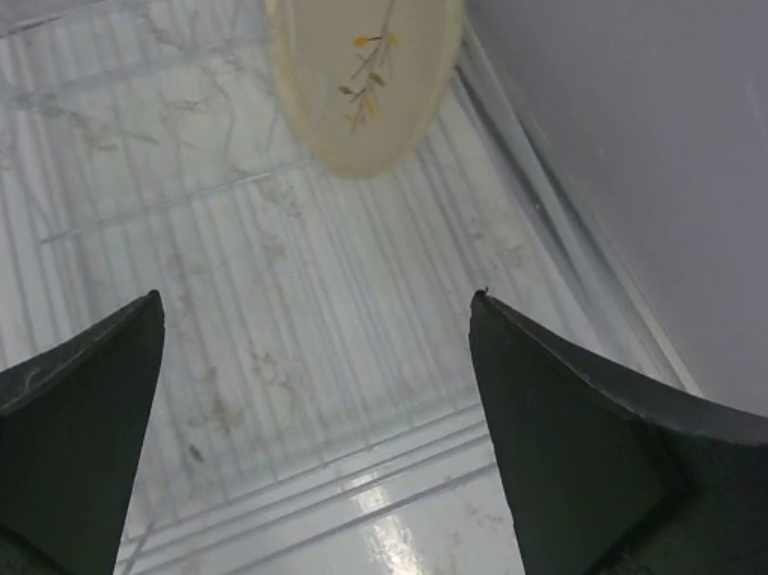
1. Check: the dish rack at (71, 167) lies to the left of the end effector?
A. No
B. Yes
B
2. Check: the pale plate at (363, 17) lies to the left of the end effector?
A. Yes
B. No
B
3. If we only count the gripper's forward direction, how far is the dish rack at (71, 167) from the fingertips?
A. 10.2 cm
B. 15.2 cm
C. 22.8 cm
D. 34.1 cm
C
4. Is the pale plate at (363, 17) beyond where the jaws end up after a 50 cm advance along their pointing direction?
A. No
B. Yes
A
